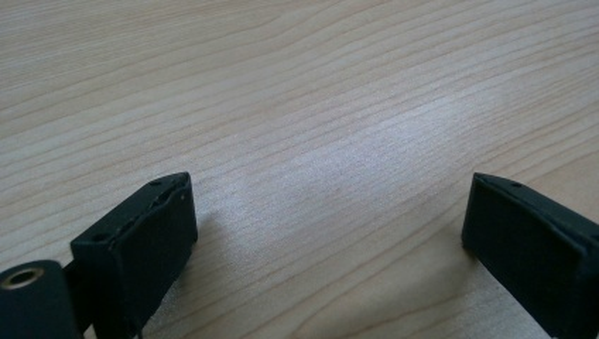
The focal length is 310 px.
(1) Estimate depth: point <163, 304>. Measure in cm. Leave out the unit.
Solution: 9.0
(2) Estimate depth: point <537, 163>. Measure in cm. Leave out the unit.
Solution: 11.2
(3) Estimate depth: point <359, 307>. Measure in cm. Leave out the unit.
Solution: 9.1
